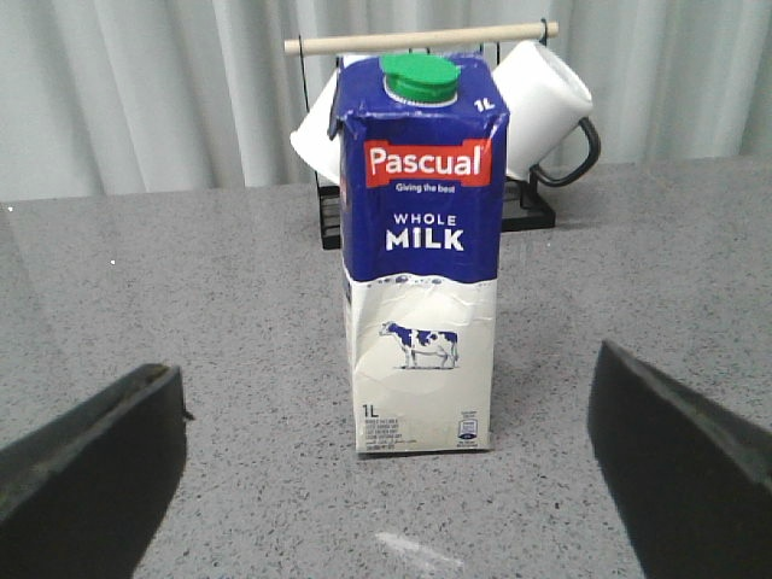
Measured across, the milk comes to 7 centimeters.
